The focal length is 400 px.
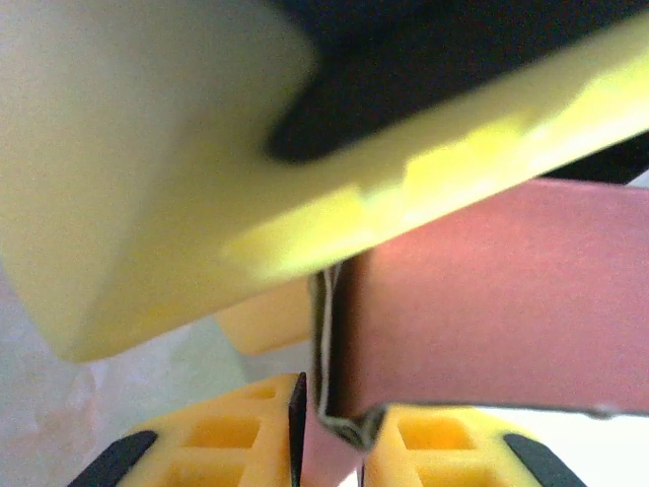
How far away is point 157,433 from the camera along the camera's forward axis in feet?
0.206

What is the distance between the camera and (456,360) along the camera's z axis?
4.8 cm

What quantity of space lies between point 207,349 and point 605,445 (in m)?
0.163

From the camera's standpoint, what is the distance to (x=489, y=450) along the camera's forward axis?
0.058 metres

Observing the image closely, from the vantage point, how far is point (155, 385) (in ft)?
0.492

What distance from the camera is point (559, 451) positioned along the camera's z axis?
0.152m

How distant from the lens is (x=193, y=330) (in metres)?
0.166

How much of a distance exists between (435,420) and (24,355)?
157mm

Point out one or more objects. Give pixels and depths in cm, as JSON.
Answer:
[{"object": "pink panel", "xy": [497, 304], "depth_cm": 5.1}]

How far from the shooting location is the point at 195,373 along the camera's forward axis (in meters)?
0.154

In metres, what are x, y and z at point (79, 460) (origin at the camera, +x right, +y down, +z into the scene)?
(-0.082, 0.073, 0.132)

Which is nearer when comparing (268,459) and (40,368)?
(268,459)

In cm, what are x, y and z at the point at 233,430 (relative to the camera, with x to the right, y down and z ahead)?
(-1.6, 3.3, 7.0)

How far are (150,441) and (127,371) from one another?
10.6cm

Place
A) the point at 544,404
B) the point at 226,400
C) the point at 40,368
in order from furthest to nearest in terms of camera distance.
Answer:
1. the point at 40,368
2. the point at 226,400
3. the point at 544,404

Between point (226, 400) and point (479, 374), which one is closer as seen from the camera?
point (479, 374)

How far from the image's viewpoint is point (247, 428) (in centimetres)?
7.0

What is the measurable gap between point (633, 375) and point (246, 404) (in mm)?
59
